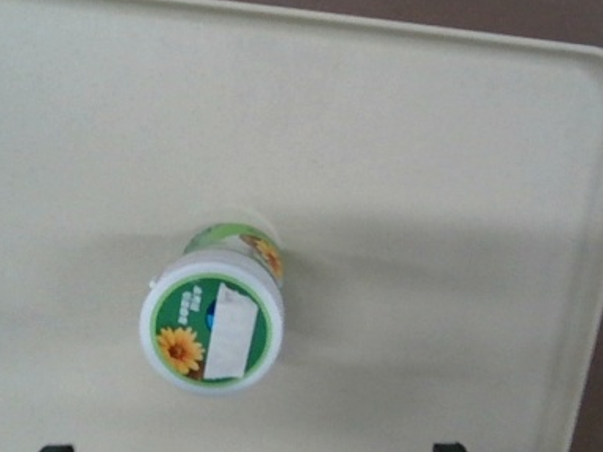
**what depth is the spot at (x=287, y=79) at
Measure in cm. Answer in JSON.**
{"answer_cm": 28.9}

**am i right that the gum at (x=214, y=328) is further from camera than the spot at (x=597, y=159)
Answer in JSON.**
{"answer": false}

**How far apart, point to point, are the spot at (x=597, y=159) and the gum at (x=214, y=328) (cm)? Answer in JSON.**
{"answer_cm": 20.5}

